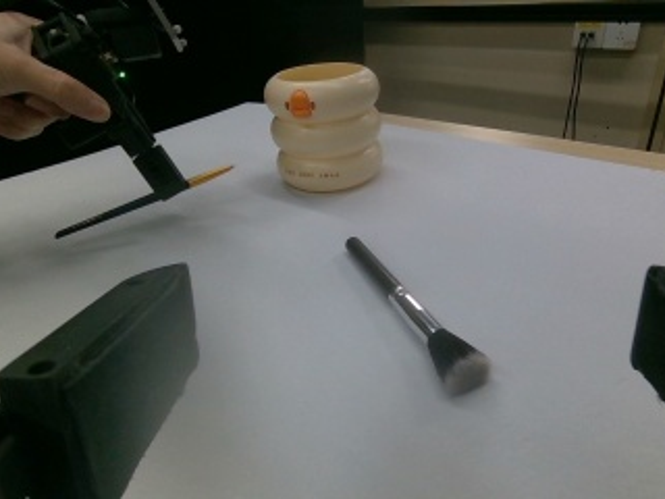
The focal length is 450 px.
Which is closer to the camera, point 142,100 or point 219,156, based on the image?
point 219,156

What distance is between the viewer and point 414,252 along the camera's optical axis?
1.035 feet

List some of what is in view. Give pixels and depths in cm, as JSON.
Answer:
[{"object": "orange emblem", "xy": [300, 100], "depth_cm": 36.7}, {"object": "counter", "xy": [578, 273], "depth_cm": 27.1}]

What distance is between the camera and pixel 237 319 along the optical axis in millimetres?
279

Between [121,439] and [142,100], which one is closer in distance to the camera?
[121,439]

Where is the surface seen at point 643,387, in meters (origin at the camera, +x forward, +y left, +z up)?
(0.195, -0.143, -0.064)

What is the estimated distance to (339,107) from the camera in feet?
1.22

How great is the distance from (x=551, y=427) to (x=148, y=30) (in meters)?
0.35

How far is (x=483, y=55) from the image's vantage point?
57.05 inches

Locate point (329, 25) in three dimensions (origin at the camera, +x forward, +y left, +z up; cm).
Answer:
(128.7, 0.7, 63.8)

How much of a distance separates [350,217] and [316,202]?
44mm

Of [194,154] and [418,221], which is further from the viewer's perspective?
[194,154]

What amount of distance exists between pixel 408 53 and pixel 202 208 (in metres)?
1.43

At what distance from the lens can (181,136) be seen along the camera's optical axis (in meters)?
0.63

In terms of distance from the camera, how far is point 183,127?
0.66 meters

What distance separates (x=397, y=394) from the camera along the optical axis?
21.4cm

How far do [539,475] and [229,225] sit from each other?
0.29m

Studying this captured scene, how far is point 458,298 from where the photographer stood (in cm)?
26.7
